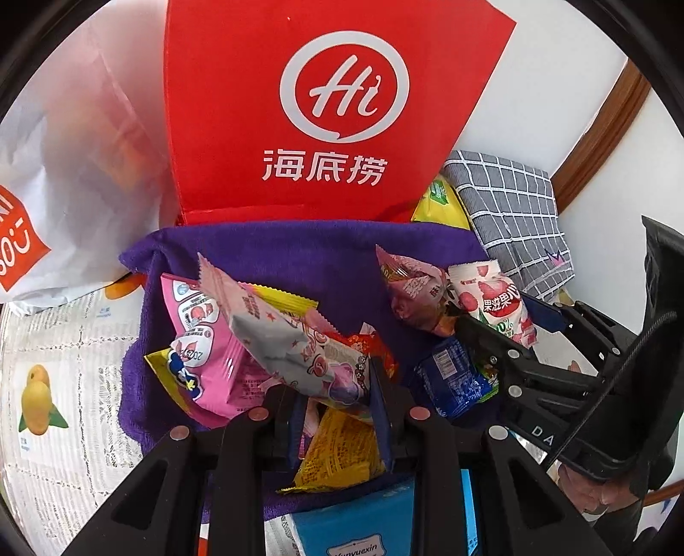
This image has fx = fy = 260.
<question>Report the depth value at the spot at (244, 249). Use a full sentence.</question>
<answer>The z-distance from the camera to the spot at (244, 249) is 8.1 in.</answer>
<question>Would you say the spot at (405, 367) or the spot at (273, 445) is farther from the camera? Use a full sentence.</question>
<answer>Between the spot at (405, 367) and the spot at (273, 445), the one lying at greater depth is the spot at (405, 367).</answer>
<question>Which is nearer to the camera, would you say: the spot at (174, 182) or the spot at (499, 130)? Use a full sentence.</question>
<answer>From the camera's viewpoint, the closer of the spot at (174, 182) and the spot at (499, 130) is the spot at (174, 182).</answer>
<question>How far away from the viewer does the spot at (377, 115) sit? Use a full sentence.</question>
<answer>The distance between the lens and the spot at (377, 115) is 5.8 in.</answer>
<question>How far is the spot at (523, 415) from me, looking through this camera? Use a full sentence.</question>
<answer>Relative to the camera, the spot at (523, 415) sits at a depth of 3.4 in.</answer>
